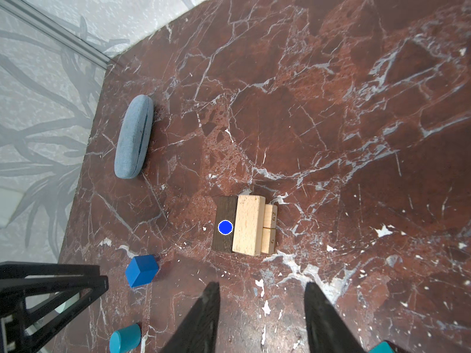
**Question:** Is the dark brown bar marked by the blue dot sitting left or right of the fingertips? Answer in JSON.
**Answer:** {"answer": "left"}

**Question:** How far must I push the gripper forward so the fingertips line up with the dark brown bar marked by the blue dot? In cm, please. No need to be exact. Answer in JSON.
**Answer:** {"answer_cm": 12}

